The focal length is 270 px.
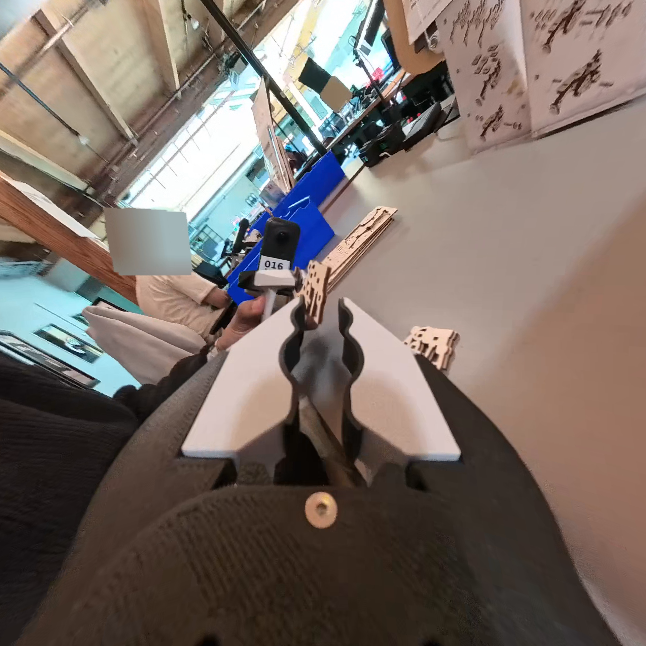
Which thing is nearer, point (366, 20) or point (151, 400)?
point (151, 400)

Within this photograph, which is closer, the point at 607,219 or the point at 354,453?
the point at 354,453

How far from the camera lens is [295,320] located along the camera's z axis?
11.7 cm

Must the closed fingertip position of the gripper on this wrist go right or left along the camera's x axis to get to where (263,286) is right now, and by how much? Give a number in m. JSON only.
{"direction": "left", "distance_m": 0.056}

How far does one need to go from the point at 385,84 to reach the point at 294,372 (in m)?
2.637

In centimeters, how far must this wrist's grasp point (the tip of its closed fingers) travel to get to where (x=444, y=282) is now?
16.4

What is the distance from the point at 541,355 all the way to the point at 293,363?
0.152 metres

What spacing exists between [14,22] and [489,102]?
2.738 meters

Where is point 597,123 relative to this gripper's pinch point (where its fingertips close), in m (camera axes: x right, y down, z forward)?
(0.253, -0.169, 0.097)

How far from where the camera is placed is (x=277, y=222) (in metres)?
0.342

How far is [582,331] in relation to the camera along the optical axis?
154mm

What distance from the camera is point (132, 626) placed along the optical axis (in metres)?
0.038

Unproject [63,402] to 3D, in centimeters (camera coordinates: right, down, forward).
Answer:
(-27.6, 8.4, 28.8)

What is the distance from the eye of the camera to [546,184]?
247 mm

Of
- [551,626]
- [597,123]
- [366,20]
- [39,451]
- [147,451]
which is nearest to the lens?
[551,626]

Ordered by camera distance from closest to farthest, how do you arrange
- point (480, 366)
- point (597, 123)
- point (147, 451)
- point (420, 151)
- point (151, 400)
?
point (147, 451)
point (480, 366)
point (597, 123)
point (151, 400)
point (420, 151)

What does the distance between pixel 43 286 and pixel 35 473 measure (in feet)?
20.753

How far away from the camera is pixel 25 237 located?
4.122 meters

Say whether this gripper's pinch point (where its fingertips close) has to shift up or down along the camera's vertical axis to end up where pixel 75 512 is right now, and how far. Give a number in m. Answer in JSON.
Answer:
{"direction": "down", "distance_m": 0.156}

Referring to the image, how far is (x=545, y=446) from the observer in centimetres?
13.4

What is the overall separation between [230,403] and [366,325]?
0.059 m

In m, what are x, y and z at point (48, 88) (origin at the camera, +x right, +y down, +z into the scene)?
(-3.253, -2.778, 3.217)

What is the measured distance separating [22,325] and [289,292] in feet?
16.874

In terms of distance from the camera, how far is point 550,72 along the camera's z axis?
26.7 centimetres

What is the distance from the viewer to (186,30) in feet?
13.643

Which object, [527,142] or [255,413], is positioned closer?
[255,413]

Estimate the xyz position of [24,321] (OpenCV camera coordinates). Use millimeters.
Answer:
(-4045, -20, 3667)
